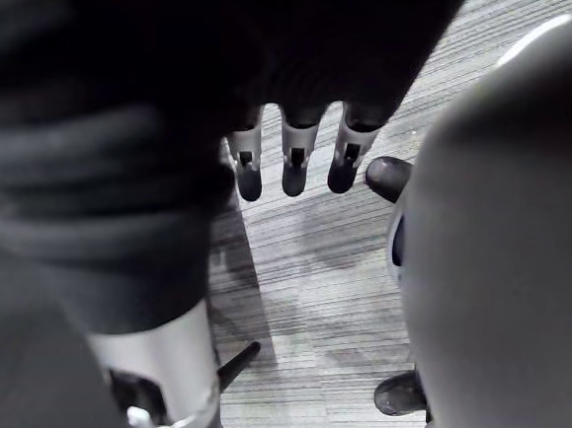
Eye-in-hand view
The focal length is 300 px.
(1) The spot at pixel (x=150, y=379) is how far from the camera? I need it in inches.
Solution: Around 2.6in
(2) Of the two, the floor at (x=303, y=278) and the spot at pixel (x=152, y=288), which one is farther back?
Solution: The floor at (x=303, y=278)
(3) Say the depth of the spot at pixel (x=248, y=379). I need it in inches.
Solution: Around 26.6in
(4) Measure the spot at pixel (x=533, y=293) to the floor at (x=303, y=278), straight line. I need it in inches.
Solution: Around 20.6in
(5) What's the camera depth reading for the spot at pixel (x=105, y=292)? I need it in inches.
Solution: Around 2.3in
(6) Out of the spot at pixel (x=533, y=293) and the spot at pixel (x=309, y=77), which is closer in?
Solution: The spot at pixel (x=309, y=77)
